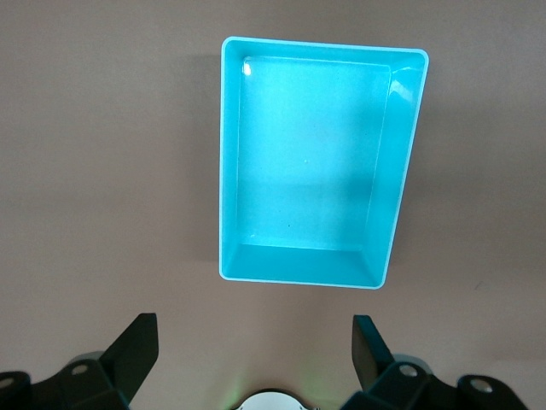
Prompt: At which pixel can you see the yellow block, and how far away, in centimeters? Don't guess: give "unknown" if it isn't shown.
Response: unknown

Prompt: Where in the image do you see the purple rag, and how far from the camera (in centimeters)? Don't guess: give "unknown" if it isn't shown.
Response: unknown

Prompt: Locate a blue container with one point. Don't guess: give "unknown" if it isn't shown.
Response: (307, 163)

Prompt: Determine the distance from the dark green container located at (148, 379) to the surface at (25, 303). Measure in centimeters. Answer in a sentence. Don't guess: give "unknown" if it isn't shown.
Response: unknown

